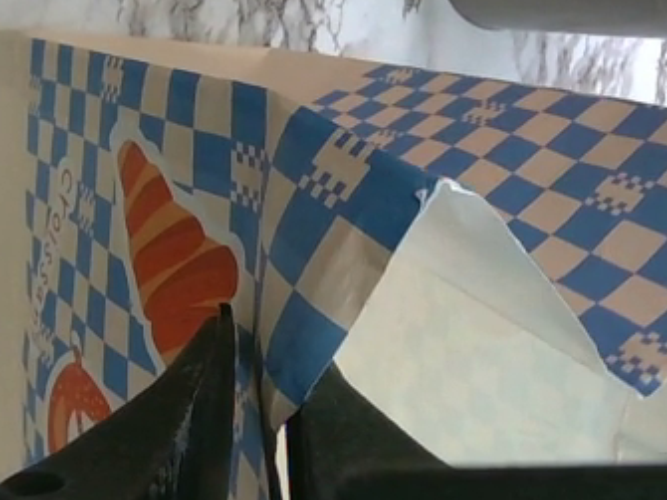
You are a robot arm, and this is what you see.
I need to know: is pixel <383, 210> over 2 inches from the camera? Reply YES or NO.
YES.
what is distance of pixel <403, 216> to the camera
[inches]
4.1 inches.
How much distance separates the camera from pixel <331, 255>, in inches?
4.5 inches.
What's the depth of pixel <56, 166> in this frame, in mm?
241 millimeters.
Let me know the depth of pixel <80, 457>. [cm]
8.3 centimeters.
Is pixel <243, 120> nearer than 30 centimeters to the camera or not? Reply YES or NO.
YES.
